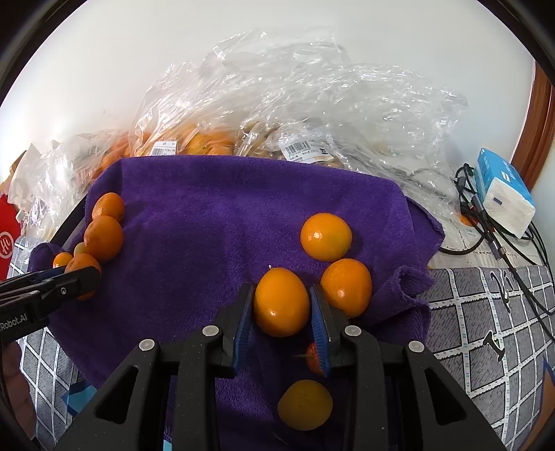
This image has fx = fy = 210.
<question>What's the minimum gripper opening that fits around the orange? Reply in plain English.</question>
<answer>Probably around 0.028 metres.</answer>
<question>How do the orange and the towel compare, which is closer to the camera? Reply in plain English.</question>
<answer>That would be the orange.</answer>
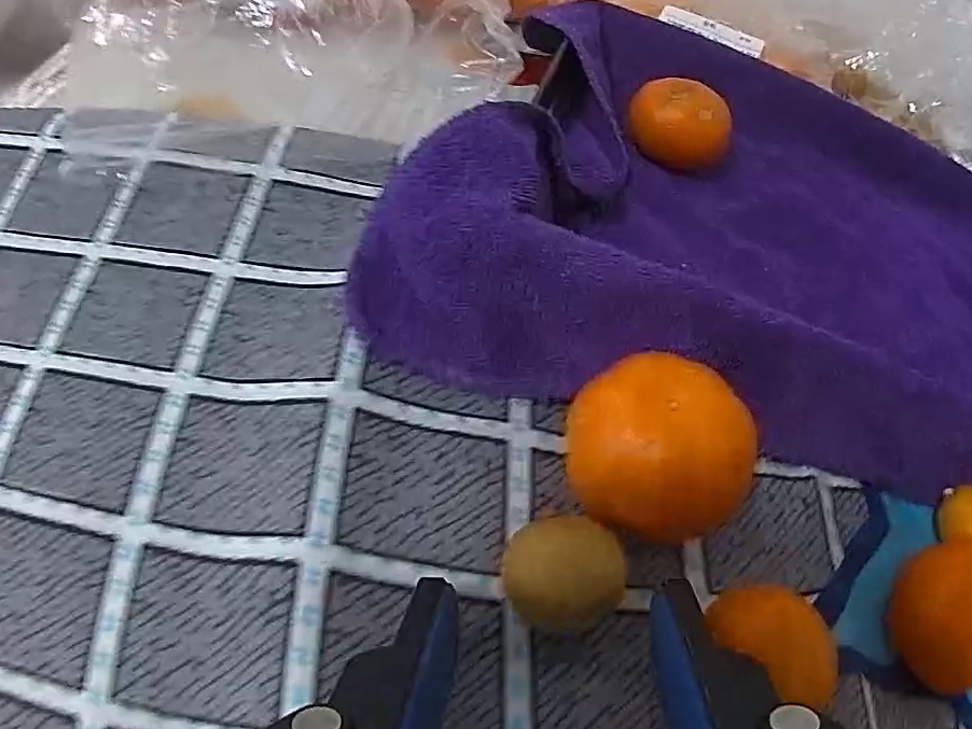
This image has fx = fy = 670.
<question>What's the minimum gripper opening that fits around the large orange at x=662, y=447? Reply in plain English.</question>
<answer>Probably around 0.042 metres.</answer>
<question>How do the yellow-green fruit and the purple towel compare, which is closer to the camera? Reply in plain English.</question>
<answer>That would be the yellow-green fruit.</answer>
